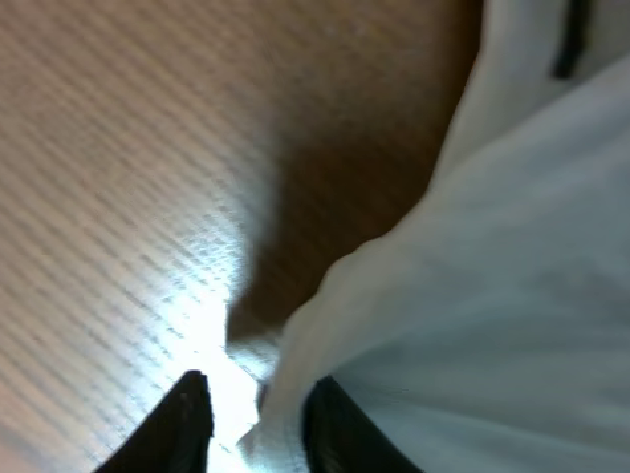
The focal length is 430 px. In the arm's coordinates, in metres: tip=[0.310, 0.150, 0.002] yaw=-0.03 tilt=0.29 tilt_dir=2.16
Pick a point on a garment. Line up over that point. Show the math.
Garment: pixel (487, 326)
Where the gripper would land: (261, 363)
Gap right in the picture ≈ 0.051 m
Gap up in the picture ≈ 0.016 m
Picture right, in the arm's axes = (cos(yaw), sin(yaw)) = (cos(-0.03), sin(-0.03)) = (1.000, -0.030)
Picture up, in the arm's axes = (-sin(yaw), cos(yaw)) = (0.030, 1.000)
Move = gap right · picture right + gap up · picture up = 0.051 · (1.000, -0.030) + 0.016 · (0.030, 1.000) = (0.051, 0.014) m
Goal = tip + move = (0.310, 0.150) + (0.051, 0.014) = (0.361, 0.164) m
Length of the move = √(0.051² + 0.014²) = 0.053 m
Lined up before moving (within 0.02 m)? 0.053 ≥ 0.02, so no
